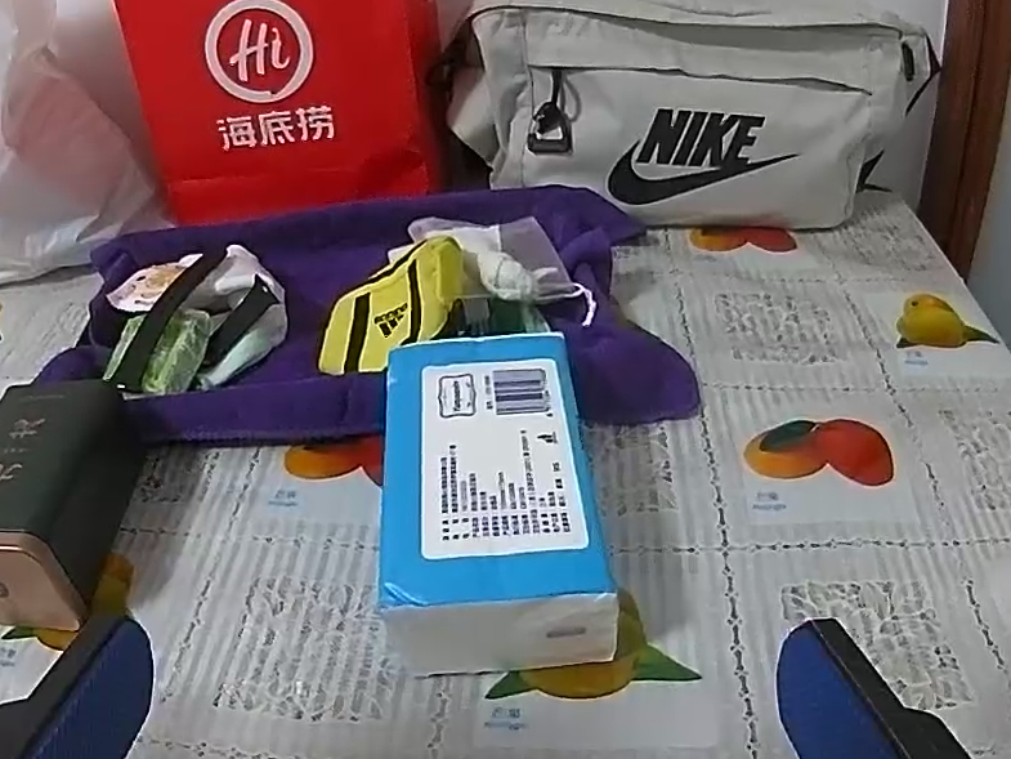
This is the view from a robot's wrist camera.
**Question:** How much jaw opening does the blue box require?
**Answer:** 8.5 cm

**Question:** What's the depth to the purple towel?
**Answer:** 41.9 cm

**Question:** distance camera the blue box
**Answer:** 28.9 cm

